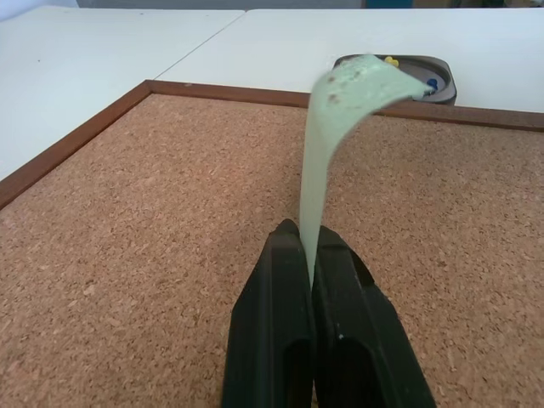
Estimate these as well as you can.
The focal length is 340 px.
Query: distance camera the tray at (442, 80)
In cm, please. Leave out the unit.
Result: 24.7
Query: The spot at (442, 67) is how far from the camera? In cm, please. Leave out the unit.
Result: 25.4
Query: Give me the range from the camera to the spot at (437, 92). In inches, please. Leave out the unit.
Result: 9.0
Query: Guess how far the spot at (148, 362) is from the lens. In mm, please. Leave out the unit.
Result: 105
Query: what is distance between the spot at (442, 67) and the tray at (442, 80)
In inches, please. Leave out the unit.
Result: 0.6
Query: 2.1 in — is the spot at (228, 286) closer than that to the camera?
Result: No.
